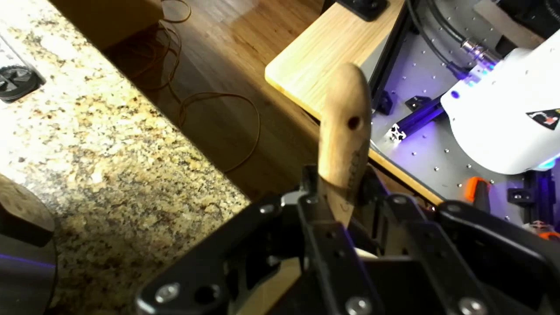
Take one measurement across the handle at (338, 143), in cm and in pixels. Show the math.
Real size ~ 2.2 cm
Opposite edges: (319, 141), (368, 147)
Size in the image = sqrt((368 - 319)**2 + (147 - 141)**2) = 49 px
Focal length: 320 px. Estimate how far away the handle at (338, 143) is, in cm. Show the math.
Depth = focal length * real size / size in the image = 320 * 2.2 / 49 = 14.4 cm
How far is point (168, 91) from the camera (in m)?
1.514
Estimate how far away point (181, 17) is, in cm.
171.0
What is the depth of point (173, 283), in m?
0.085
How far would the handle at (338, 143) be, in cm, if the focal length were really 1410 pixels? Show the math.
Depth = focal length * real size / size in the image = 1410 * 2.2 / 49 = 63.3 cm
